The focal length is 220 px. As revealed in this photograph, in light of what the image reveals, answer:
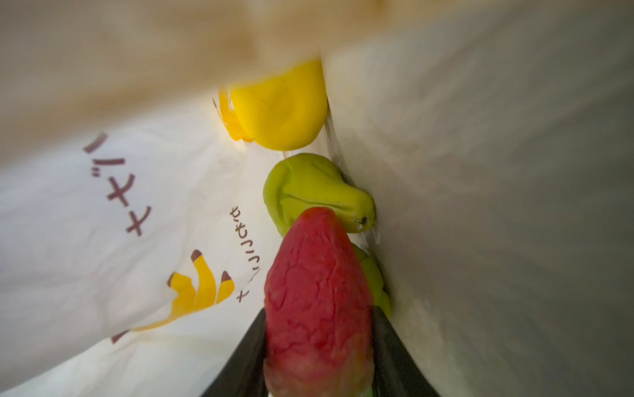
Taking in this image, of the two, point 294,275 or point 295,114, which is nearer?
point 294,275

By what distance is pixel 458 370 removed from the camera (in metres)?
0.085

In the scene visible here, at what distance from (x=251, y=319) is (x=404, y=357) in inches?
5.89

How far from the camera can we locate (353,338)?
0.069 meters

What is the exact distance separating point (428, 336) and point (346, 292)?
59mm

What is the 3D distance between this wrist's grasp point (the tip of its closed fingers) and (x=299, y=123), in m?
0.095

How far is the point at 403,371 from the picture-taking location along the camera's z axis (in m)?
0.061

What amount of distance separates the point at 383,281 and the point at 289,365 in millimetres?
88

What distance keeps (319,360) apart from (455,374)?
0.062m

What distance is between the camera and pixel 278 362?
67mm

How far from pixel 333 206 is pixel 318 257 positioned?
0.137 ft

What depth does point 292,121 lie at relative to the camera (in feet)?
0.422

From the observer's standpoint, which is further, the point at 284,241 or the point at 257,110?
the point at 257,110

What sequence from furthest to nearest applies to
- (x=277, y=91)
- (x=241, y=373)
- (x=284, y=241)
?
(x=277, y=91), (x=284, y=241), (x=241, y=373)

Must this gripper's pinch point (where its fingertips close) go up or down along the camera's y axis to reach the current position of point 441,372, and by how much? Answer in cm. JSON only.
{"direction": "down", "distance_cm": 2.5}

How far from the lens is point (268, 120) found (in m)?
0.128

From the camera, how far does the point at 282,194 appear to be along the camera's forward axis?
13.3cm

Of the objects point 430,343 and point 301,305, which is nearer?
point 301,305

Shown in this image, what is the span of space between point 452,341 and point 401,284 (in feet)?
0.113

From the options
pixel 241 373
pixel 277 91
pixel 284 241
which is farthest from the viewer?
pixel 277 91

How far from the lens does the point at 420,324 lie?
0.352ft

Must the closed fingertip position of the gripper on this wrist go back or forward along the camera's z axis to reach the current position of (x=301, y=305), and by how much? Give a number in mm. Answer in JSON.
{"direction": "back", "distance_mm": 23}

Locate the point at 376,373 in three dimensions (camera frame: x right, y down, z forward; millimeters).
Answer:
(19, 59, 76)

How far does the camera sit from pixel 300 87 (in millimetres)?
123

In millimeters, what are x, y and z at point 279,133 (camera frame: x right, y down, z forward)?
(-24, -32, 131)

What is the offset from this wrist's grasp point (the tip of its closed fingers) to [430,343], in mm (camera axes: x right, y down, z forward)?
(51, 14, 8)

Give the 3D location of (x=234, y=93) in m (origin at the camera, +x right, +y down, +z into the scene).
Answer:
(-0.050, -0.054, 0.131)
